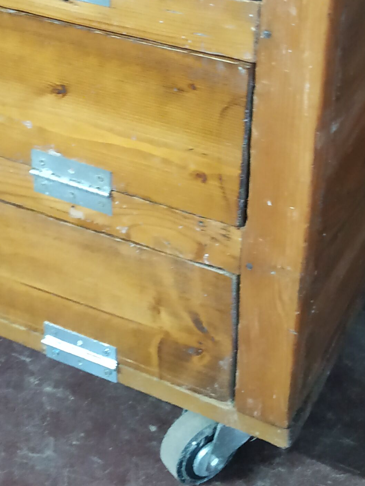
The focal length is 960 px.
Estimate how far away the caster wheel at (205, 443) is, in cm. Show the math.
Opposite edges: (230, 427), (180, 482)
Real span ≈ 7.1 cm
Span in the image = √((230 - 180)² + (482 - 427)²) = 74 px
Depth = focal length · real span / span in the image = 960 · 7.1 / 74 = 92.1 cm
